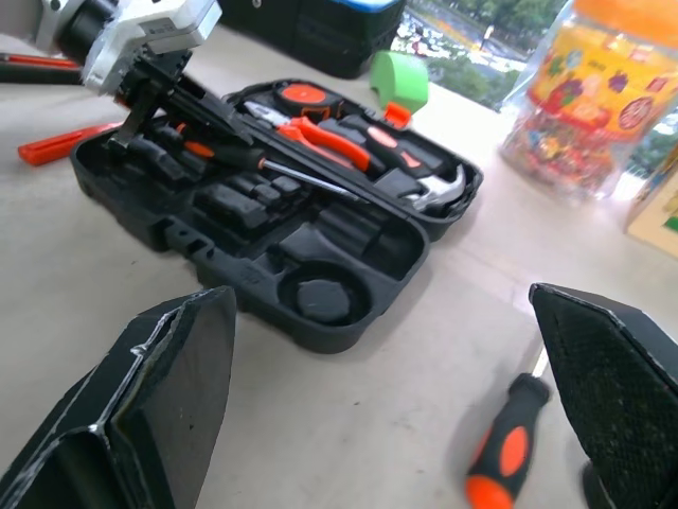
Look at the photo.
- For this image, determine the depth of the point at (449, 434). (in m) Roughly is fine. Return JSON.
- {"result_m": 0.23}
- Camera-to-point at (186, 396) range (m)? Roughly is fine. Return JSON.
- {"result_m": 0.07}
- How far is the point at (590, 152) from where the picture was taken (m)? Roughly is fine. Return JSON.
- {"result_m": 0.45}
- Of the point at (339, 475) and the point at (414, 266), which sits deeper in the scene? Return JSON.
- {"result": "point at (414, 266)"}
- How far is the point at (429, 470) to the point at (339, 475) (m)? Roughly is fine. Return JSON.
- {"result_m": 0.05}
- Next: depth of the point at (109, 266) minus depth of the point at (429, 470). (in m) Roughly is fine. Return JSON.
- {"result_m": 0.05}
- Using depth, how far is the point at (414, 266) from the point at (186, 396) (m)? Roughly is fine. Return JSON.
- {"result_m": 0.23}
